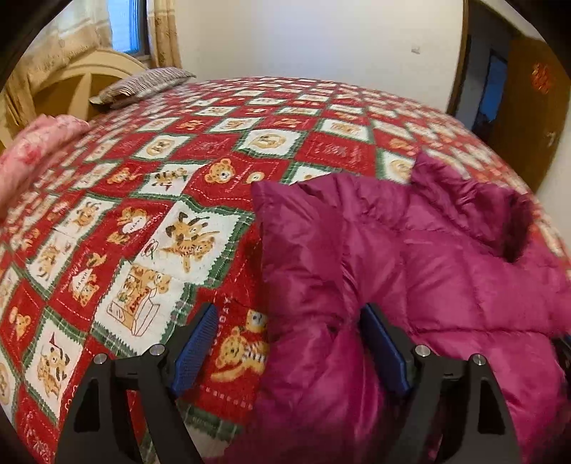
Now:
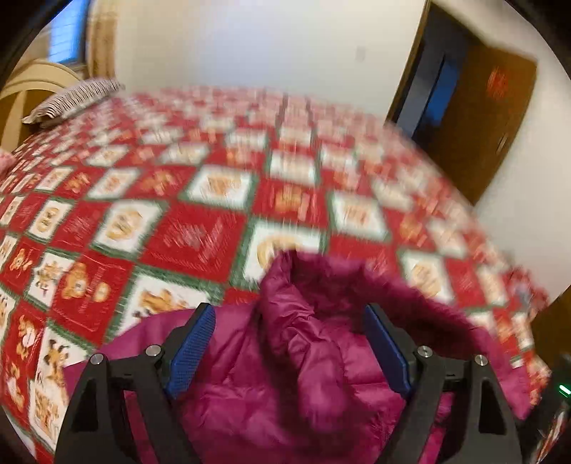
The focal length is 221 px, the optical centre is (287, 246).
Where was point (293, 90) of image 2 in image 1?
[357, 85]
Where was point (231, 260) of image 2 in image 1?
[374, 166]
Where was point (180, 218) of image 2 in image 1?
[320, 140]
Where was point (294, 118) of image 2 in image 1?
[375, 102]
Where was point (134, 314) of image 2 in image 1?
hidden
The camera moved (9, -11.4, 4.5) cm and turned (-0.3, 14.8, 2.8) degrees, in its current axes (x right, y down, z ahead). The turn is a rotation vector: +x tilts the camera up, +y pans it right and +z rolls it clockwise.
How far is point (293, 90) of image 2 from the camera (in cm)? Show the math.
Same point in image 1: (357, 85)
Lens distortion: too large to triangulate
Estimated depth ≈ 146.2 cm
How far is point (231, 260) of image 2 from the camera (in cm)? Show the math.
Same point in image 1: (374, 166)
Lens distortion: too large to triangulate
Estimated depth ≈ 21.2 cm
